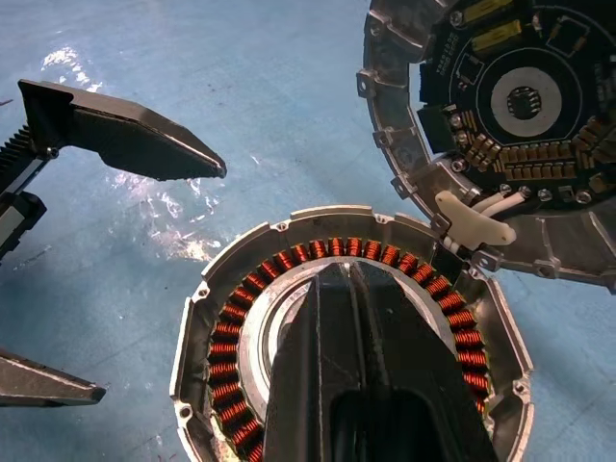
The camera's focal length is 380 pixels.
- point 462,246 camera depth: 0.116 meters
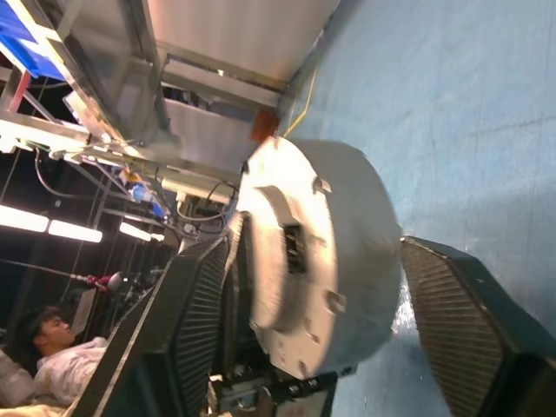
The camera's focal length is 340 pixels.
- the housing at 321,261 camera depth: 0.092 meters
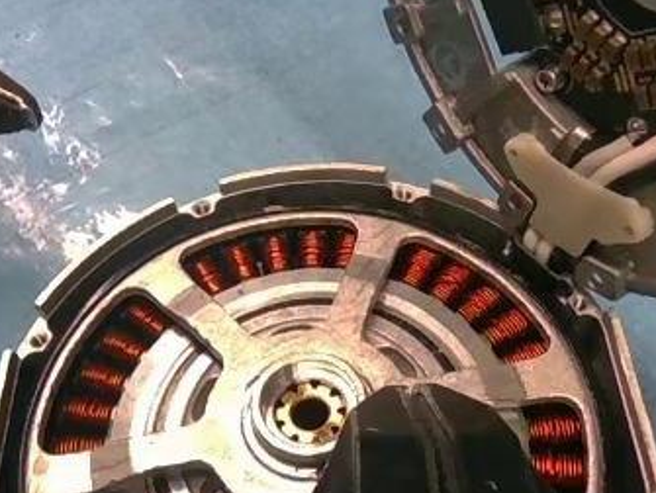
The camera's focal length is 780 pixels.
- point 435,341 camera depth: 0.114 meters
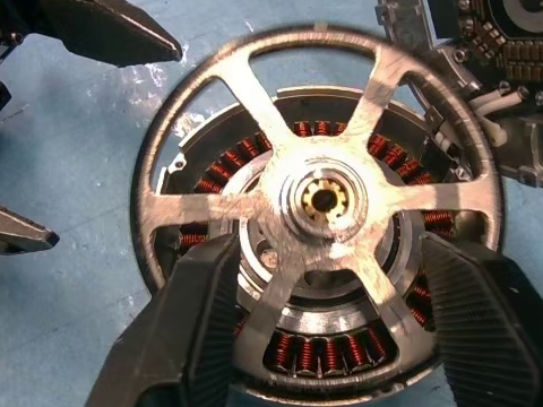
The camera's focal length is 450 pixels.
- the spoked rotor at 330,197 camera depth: 0.095 meters
